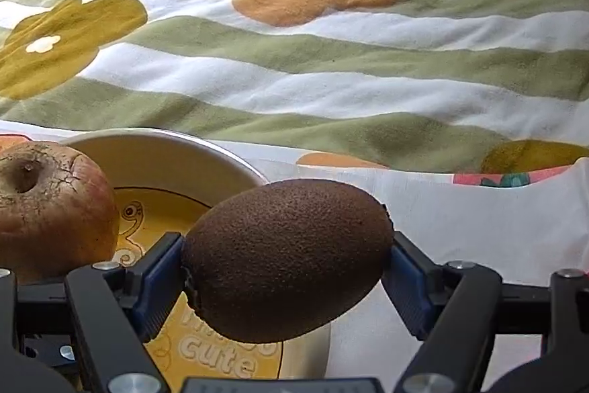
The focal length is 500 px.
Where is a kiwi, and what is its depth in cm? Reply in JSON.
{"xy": [287, 260], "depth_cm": 11.5}
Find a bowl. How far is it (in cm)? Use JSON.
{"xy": [165, 147], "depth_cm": 24.4}
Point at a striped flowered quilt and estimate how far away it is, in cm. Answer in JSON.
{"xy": [273, 32], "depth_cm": 64.0}
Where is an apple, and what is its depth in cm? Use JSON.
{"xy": [37, 207], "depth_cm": 18.1}
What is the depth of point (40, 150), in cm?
20.5
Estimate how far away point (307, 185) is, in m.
0.132
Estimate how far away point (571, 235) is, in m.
0.203
